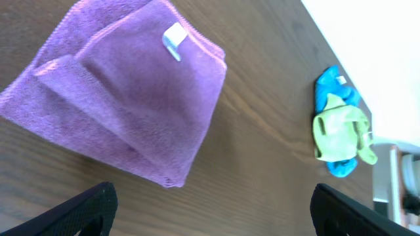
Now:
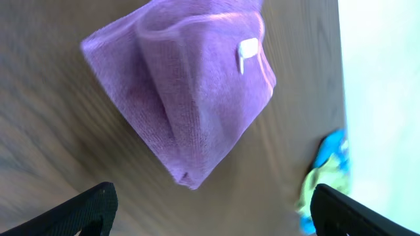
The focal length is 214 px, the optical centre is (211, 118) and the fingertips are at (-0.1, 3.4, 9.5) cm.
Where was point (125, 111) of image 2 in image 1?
[72, 146]
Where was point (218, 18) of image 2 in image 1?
[122, 21]
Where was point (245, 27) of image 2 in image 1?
[156, 17]
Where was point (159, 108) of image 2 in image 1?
[104, 129]
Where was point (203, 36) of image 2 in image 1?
[122, 45]
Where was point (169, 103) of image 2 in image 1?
[102, 122]
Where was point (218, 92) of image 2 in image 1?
[164, 88]
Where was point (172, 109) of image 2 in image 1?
[108, 125]
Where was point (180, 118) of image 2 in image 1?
[120, 130]
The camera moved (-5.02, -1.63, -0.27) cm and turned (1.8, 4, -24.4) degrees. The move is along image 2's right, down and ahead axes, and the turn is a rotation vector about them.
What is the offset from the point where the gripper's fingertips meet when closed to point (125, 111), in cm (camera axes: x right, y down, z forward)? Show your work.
Match in image 1: (72, 146)
Lens distortion: small
With the camera's turn undone = (72, 146) rotated by (-1.8, -4, 24.4) degrees = (50, 88)
Parallax in x = 50 - 125 = -75 px
Pixels from centre = 50 - 211 = -161 px
Depth = (focal length · move right - pixels from centre · move ahead) / parallax = (214 · (-5.02) - (-161) · (-0.27)) / (-75) = (-1074.28 - 43.47) / (-75) = -1117.75 / (-75) = 14.9 cm
Right of the camera = (x - centre x) · depth / focal length = (125 - 211) · 14.9 / 214 = -6.0 cm
Down from the camera = (y - centre y) · depth / focal length = (111 - 118) · 14.9 / 214 = -0.5 cm
Offset = (right, down, depth) - fingertips = (-6.0, -0.5, 14.9) - (-0.1, 3.4, 9.5) = (-5.9, -3.9, 5.4) cm
Between the fingers? no
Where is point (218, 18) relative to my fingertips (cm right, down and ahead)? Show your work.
Match in image 1: (122, 21)
Lens distortion: small
With the camera's turn undone = (122, 21) rotated by (-1.8, -4, 24.4) degrees = (154, -5)
Parallax in x = 154 - 218 = -64 px
Pixels from centre = 154 - 211 = -57 px
Depth = (focal length · move right - pixels from centre · move ahead) / parallax = (214 · (-5.02) - (-57) · (-0.27)) / (-64) = (-1074.28 - 15.39) / (-64) = -1089.67 / (-64) = 17.0 cm
Right of the camera = (x - centre x) · depth / focal length = (218 - 211) · 17.0 / 214 = 0.6 cm
Down from the camera = (y - centre y) · depth / focal length = (18 - 118) · 17.0 / 214 = -7.9 cm
Offset = (right, down, depth) - fingertips = (0.6, -7.9, 17.0) - (-0.1, 3.4, 9.5) = (0.7, -11.3, 7.5) cm
Between the fingers? no
